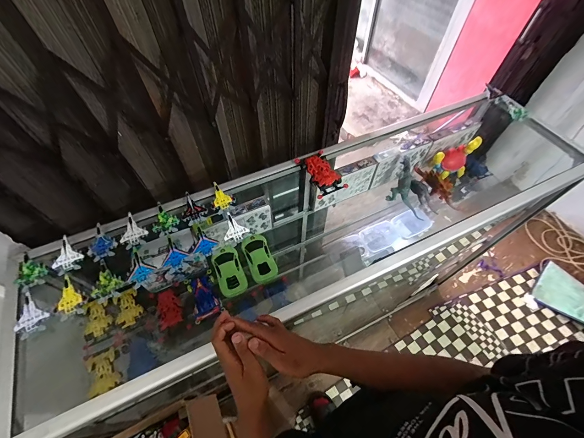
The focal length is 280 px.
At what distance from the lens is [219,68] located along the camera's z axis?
0.775 meters

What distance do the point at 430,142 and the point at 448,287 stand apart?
111.3 centimetres

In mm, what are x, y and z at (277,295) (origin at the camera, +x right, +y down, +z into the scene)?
(-41, 224, 803)

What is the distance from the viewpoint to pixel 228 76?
785 millimetres

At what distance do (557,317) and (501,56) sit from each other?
184.9 centimetres

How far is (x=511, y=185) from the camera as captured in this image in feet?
7.302

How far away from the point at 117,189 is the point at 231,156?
0.406 m

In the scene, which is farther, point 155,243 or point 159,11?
point 155,243

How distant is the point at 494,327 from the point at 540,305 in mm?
318

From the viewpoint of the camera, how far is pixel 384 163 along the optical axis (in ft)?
3.077

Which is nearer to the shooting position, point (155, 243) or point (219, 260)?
point (155, 243)

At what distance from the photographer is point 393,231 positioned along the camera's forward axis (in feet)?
4.796

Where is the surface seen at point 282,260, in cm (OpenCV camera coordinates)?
(-6.4, 27.6, 183.5)

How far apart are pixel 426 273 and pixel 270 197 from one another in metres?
1.112

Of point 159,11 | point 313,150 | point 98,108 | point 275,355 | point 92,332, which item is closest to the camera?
point 275,355

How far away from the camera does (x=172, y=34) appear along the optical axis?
62.0cm

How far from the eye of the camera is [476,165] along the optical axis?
1.060m

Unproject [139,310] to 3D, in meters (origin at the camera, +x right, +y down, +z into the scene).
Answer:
(-0.430, 0.258, 0.779)

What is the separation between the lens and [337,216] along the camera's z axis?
2003 mm

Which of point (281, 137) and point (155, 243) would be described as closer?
point (155, 243)

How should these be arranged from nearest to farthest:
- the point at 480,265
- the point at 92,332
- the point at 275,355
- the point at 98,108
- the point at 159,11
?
the point at 275,355 → the point at 159,11 → the point at 98,108 → the point at 92,332 → the point at 480,265

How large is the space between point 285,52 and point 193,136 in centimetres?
39.8

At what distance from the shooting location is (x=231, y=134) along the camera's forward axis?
3.229 feet
